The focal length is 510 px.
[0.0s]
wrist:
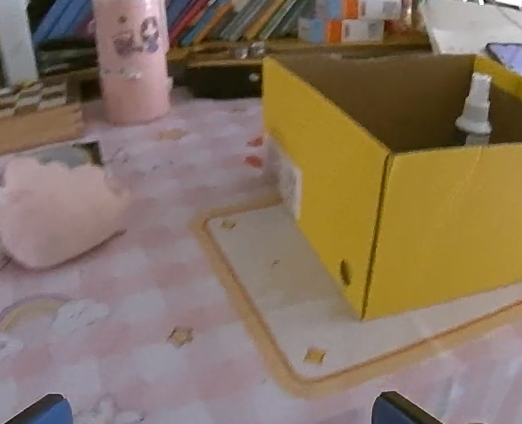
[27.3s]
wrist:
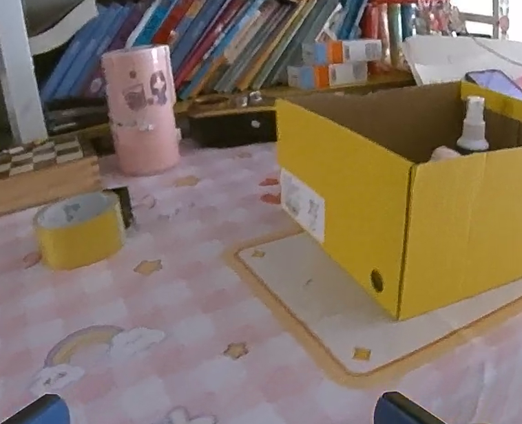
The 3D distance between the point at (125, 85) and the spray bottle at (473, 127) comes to 408 mm.
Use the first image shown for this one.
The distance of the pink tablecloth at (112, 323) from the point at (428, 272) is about 209 mm.
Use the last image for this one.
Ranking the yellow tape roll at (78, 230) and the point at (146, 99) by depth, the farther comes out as the point at (146, 99).
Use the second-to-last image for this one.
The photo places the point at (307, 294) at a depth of 349 mm.
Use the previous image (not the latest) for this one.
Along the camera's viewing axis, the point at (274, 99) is 432 mm out.
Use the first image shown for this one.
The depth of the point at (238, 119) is 632 mm.
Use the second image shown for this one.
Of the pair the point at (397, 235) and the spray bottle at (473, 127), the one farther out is the spray bottle at (473, 127).
